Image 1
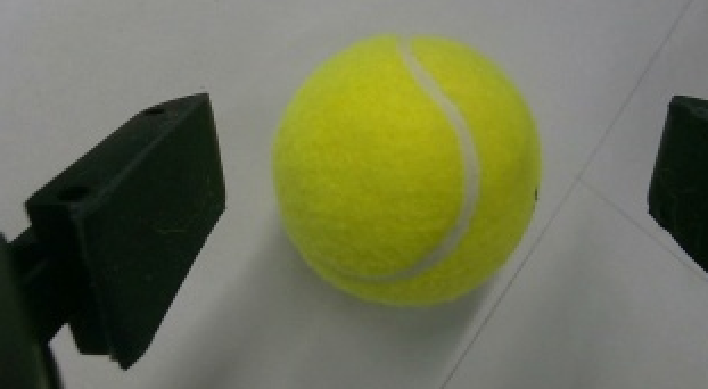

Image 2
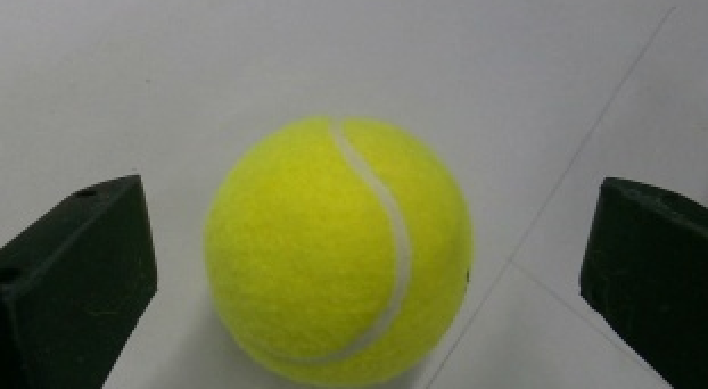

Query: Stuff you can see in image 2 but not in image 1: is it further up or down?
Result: up
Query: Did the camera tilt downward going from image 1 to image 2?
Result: no
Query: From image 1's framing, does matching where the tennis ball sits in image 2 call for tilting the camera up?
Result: yes
